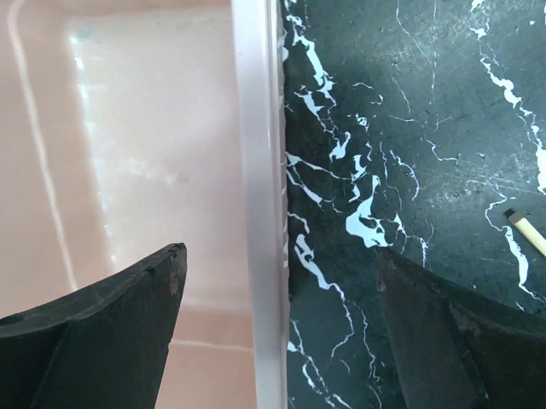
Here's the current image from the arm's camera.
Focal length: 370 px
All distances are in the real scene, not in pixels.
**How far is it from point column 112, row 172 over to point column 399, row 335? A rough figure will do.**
~11 in

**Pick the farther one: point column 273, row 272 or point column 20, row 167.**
point column 20, row 167

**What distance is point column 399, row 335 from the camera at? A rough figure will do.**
~5 in

